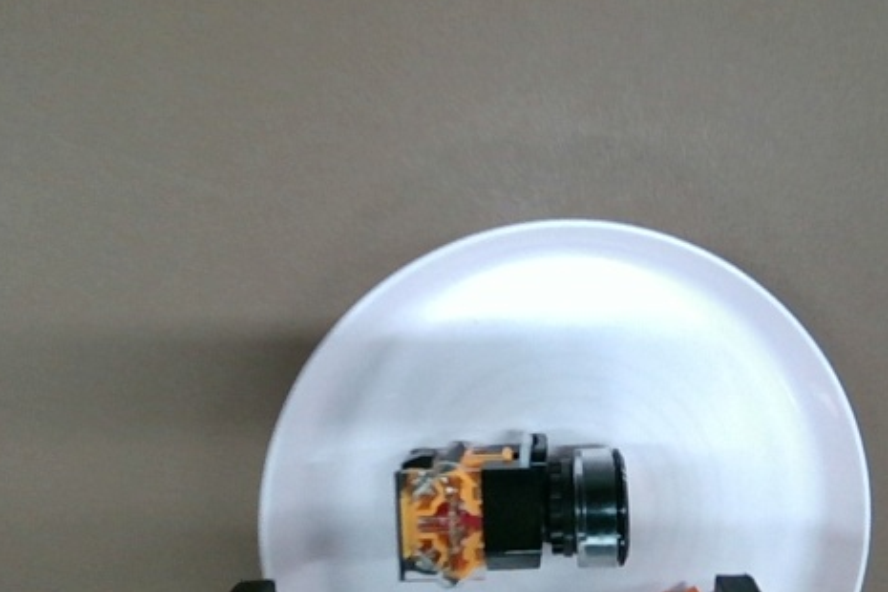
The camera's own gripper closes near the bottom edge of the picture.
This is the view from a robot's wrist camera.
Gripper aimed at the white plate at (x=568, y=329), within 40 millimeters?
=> No.
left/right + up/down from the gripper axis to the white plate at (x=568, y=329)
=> Right 19 millimeters; up 49 millimeters.
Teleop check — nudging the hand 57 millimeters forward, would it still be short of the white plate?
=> Yes.
